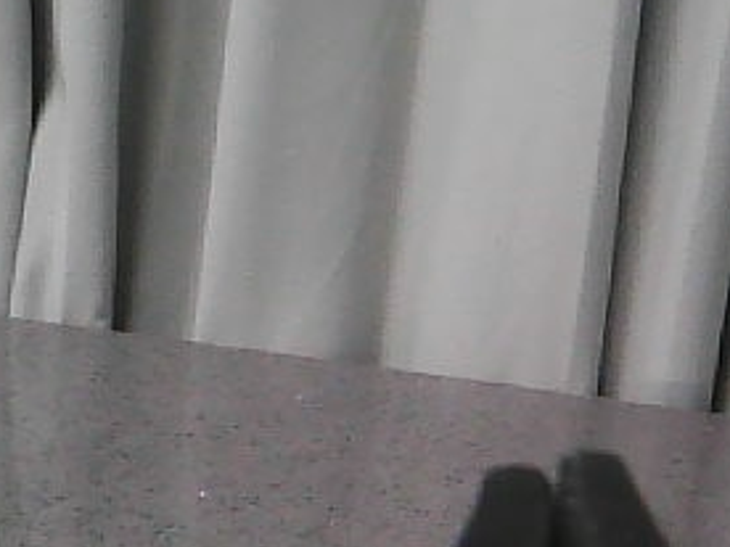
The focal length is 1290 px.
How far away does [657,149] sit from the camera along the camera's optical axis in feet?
2.466

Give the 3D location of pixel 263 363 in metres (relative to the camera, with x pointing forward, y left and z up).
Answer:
(0.793, 0.059, -0.053)

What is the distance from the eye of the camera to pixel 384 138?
30.94 inches

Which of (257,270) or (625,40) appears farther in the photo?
(257,270)

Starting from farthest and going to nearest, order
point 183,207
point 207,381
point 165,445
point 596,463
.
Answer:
point 183,207
point 207,381
point 165,445
point 596,463

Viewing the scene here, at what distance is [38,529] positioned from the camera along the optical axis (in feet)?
1.921

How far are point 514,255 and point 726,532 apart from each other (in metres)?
0.221

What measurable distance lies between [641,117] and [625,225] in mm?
68

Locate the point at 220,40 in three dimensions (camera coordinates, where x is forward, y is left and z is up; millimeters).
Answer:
(777, 84, 137)

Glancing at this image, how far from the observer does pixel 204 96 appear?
0.792 m

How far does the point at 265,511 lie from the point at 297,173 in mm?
237

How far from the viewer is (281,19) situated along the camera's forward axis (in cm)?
75.2

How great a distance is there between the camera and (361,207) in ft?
2.610

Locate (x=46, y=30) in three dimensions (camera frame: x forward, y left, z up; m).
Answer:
(0.801, 0.186, 0.145)

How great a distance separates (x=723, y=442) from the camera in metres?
0.750

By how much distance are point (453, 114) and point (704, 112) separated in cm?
15.0

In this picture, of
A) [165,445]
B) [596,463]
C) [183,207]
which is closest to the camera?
[596,463]

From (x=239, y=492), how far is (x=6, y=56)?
0.318m

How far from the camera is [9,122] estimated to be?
808 mm

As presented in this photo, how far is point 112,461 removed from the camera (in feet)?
2.141

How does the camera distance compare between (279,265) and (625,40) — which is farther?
(279,265)

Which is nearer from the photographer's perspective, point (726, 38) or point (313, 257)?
point (726, 38)

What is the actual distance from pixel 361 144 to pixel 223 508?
0.255 meters
